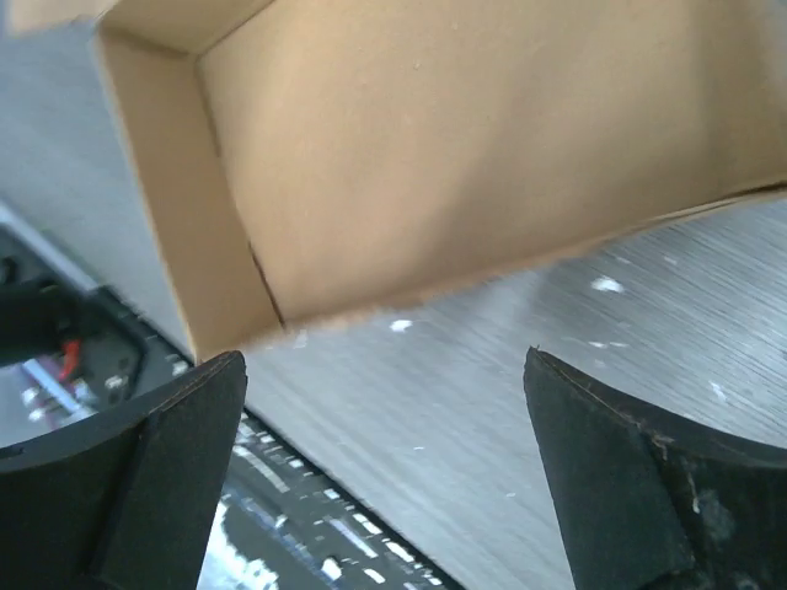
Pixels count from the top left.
Aligning the TCP with the cardboard near (x=340, y=156) requires a shift to the left.
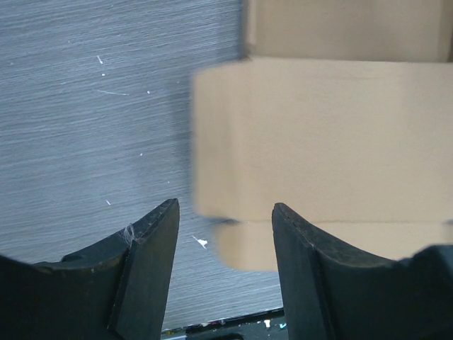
Aligning the TCP with the cardboard near (x=340, y=141) requires a shift to the right.
